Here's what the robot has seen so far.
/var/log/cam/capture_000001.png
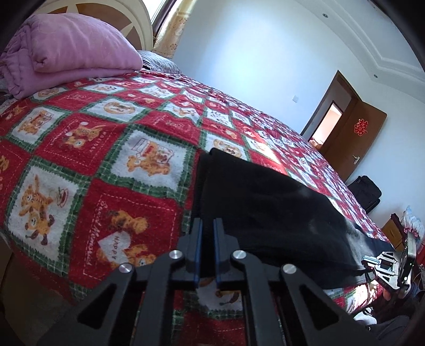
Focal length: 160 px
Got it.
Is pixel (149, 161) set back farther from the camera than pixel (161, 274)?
Yes.

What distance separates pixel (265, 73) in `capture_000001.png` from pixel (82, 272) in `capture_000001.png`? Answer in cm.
Around 258.2 cm.

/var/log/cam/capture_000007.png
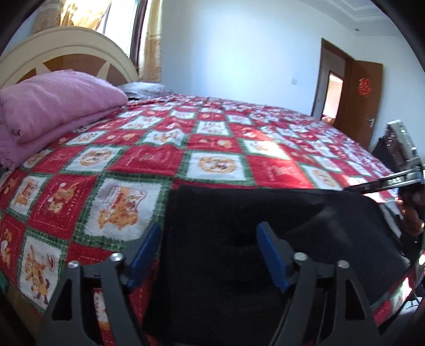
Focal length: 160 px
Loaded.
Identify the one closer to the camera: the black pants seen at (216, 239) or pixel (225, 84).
The black pants seen at (216, 239).

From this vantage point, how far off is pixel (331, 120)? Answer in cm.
Around 320.4 cm.

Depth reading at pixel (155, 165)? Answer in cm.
Around 19.9 cm.

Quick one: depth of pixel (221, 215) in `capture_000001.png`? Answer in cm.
Around 13.9 cm.

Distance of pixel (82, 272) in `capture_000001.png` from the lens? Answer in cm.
Around 7.5 cm.

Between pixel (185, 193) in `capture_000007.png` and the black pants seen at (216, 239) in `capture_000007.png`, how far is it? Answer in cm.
Around 4.4 cm.

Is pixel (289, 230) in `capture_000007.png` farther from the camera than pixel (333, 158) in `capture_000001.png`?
No.

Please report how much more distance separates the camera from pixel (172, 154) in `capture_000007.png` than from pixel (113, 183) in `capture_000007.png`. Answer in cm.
Around 6.7 cm.

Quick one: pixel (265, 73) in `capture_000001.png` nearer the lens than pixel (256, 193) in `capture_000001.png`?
No.

